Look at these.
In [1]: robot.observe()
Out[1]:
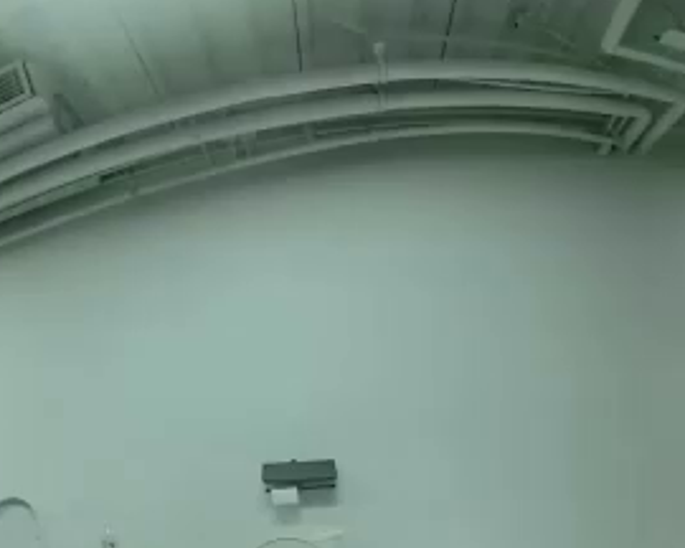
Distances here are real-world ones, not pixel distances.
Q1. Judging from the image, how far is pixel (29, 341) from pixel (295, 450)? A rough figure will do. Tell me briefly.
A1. About 5 ft.

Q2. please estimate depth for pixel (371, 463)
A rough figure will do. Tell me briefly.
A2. About 5 ft.

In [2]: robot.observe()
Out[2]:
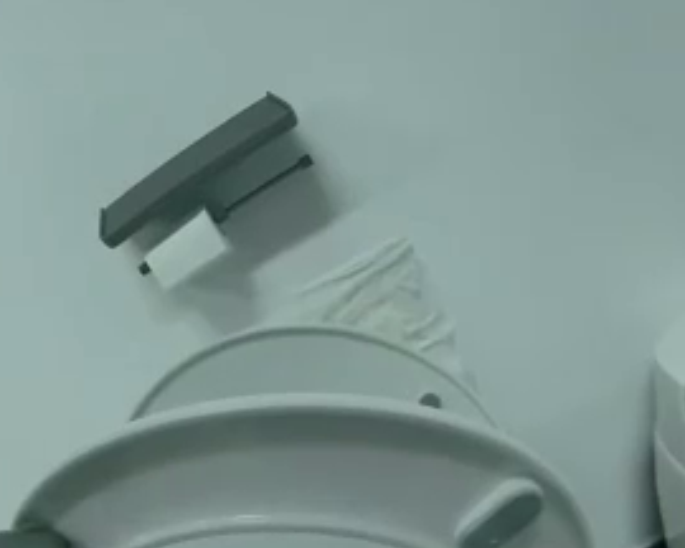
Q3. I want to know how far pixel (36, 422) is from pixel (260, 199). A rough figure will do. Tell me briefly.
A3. 2 ft or so.

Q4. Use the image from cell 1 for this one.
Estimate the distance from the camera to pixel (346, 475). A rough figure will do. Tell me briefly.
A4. Estimated at 5 ft.

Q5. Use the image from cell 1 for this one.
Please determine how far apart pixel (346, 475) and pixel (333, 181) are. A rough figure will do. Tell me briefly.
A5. Just about 5 ft.

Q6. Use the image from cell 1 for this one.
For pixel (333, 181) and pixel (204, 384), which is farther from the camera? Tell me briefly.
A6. Probably pixel (333, 181).

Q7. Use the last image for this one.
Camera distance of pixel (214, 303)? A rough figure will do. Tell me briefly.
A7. Pixel (214, 303) sits about 2 ft away.

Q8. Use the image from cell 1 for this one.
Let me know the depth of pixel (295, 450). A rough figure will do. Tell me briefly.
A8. Depth: 5 ft.

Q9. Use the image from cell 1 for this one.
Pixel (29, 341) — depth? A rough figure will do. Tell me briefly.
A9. 5 ft.

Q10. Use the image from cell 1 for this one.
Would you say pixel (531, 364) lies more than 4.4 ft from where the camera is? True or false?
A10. True

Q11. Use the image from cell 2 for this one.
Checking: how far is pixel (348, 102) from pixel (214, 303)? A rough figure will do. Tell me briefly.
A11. They're about 1 ft apart.

